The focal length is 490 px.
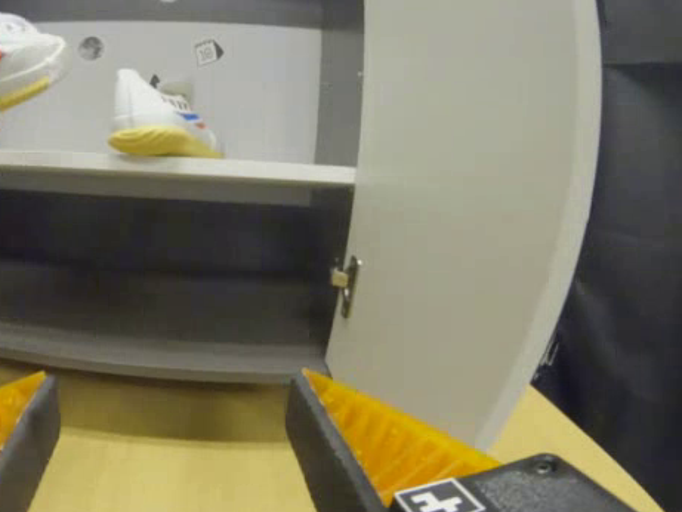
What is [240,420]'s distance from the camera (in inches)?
20.56

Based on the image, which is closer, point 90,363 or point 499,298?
point 499,298

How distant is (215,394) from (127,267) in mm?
241

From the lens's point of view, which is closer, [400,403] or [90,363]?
[400,403]

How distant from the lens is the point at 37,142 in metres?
0.55

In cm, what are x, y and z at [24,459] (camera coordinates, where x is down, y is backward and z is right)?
(6.6, -9.5, -7.6)

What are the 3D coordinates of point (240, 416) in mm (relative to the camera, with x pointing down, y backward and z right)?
(219, -532, -105)

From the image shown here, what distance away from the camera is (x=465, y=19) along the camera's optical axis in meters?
0.23

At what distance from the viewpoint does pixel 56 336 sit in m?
0.40

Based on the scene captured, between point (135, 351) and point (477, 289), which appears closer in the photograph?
point (477, 289)

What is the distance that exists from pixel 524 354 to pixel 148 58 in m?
0.61

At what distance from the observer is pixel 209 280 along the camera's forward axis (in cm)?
62.5

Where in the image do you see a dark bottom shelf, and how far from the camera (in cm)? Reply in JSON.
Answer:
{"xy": [123, 338], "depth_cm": 43.3}

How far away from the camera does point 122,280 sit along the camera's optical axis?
571 mm

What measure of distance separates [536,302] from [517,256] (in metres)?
0.03

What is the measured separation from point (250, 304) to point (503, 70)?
0.45 meters

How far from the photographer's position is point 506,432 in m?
0.59

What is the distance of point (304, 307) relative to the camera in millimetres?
590
